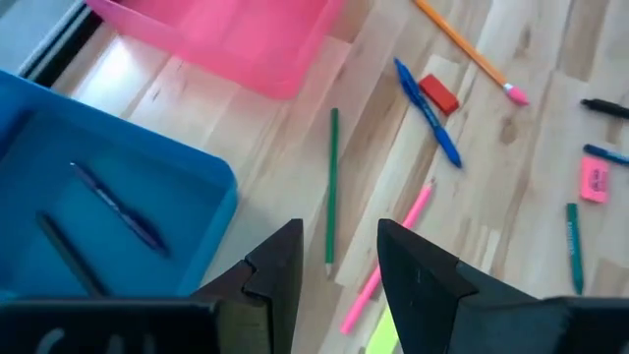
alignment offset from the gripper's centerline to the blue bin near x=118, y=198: left by 207 millimetres, then down by 68 millimetres
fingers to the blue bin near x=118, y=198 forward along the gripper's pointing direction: 190 millimetres
